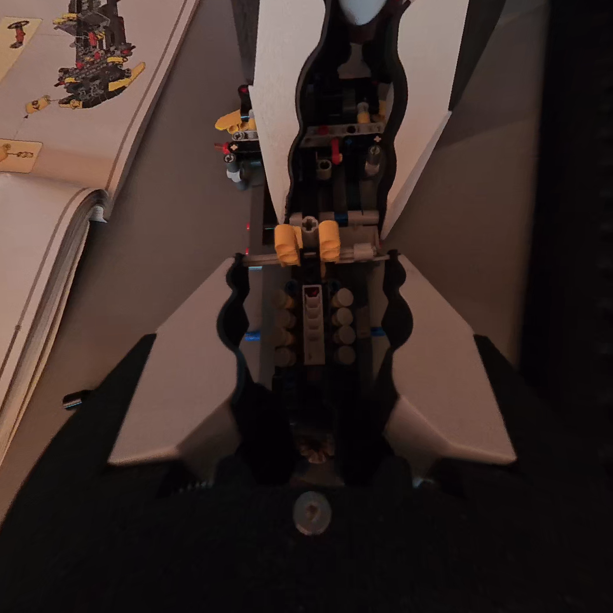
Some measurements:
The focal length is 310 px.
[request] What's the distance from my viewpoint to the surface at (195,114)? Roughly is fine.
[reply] 0.22 m.
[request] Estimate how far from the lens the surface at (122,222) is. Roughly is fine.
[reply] 0.19 m.
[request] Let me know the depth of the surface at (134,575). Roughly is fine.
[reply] 0.05 m.
